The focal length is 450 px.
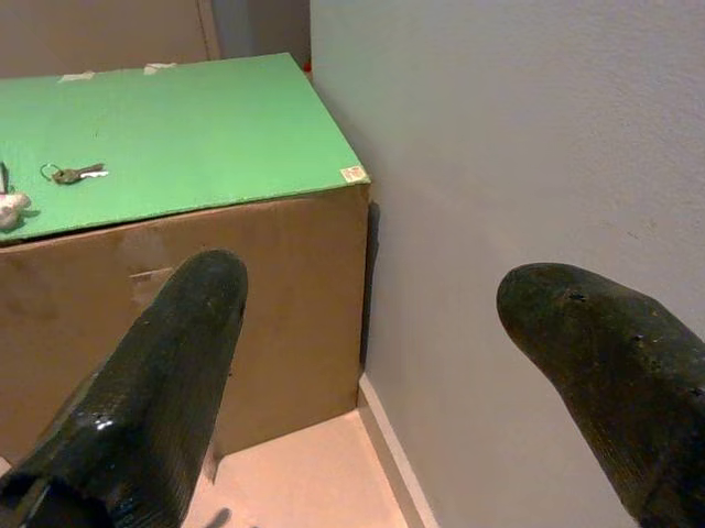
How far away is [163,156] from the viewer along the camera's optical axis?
50.3 centimetres

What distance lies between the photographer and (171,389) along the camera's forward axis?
6.2 cm

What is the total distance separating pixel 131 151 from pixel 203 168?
9.7 centimetres

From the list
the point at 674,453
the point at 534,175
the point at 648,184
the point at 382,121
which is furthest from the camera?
the point at 382,121

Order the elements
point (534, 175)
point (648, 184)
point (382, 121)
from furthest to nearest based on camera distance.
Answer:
point (382, 121)
point (534, 175)
point (648, 184)

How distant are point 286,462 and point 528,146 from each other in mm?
668

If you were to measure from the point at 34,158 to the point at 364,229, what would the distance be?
36.9 cm

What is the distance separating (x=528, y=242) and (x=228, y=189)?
292 millimetres

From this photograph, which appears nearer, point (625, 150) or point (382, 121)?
point (625, 150)

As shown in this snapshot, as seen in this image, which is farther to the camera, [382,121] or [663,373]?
[382,121]

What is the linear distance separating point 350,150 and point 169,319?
475 millimetres

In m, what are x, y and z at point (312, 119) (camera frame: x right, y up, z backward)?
(-0.049, 0.182, -0.594)

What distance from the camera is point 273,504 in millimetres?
708

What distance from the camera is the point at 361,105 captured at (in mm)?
525

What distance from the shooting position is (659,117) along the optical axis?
20.4 centimetres

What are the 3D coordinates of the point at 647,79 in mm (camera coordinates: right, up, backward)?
(138, 82, -207)

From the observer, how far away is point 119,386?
0.058 meters

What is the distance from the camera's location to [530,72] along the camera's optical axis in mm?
274

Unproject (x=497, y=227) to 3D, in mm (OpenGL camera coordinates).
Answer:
(110, 22, -334)

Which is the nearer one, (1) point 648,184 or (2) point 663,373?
(2) point 663,373

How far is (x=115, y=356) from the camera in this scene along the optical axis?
63mm

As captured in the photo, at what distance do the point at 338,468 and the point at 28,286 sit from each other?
1.809 ft

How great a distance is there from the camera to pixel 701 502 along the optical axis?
5.8 cm
